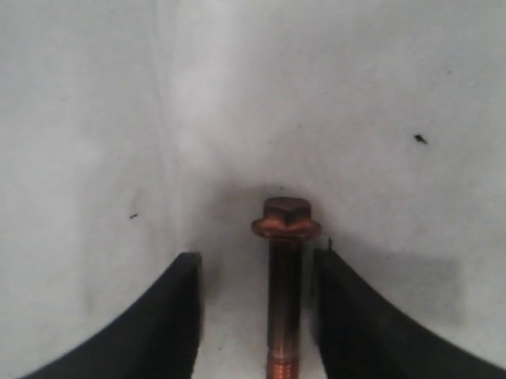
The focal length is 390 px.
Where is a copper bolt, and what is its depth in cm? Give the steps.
Location: (287, 224)
Opposite edges: (283, 197), (299, 354)
Apparent size = sqrt((299 - 283)^2 + (354 - 197)^2) = 158 px
Actual size: about 4.5 cm
Depth = focal length * actual size / apparent size = 390 * 4.5 / 158 = 11.1 cm
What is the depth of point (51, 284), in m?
0.121
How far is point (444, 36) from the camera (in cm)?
10.7
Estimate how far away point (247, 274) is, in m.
0.116
